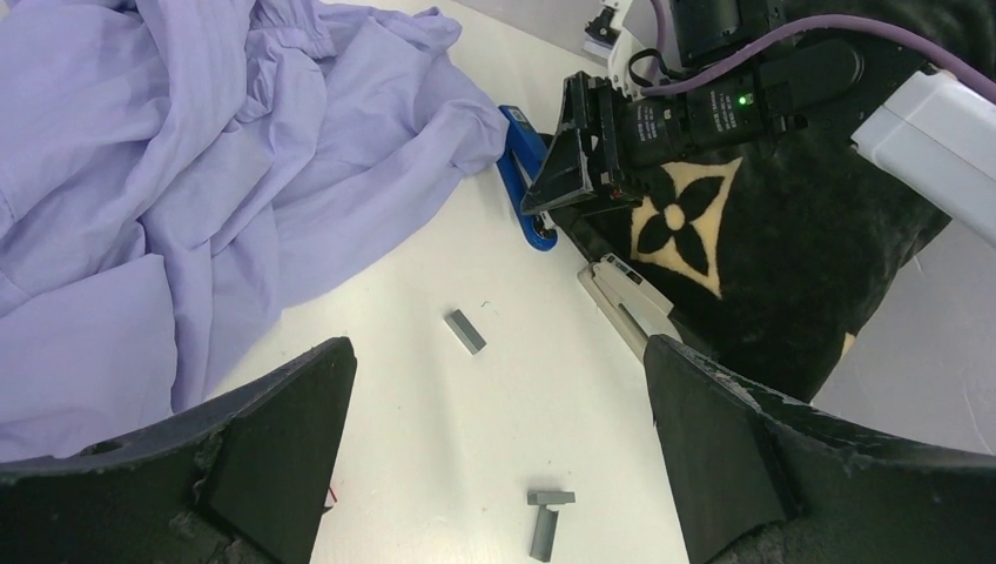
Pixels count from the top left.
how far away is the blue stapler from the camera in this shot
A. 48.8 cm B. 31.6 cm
A

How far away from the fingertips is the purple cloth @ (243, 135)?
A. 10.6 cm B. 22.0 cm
B

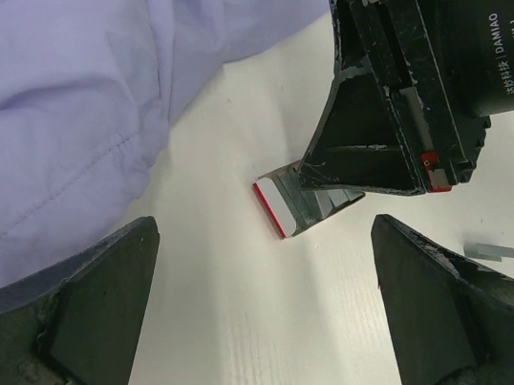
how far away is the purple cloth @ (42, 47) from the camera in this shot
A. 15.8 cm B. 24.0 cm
A

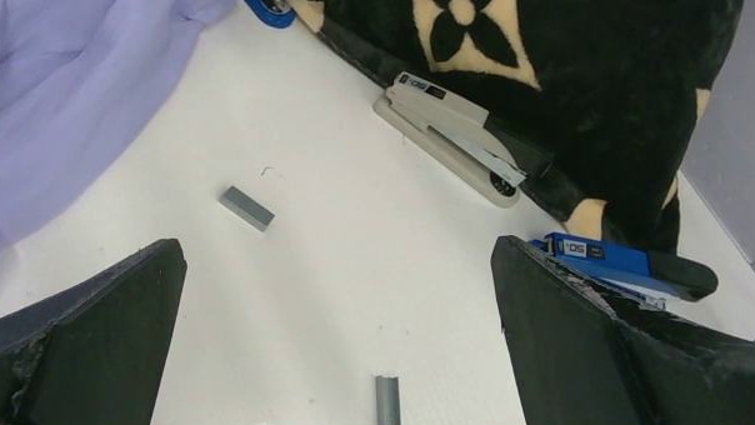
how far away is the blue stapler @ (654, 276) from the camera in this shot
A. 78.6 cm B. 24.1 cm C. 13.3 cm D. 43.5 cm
D

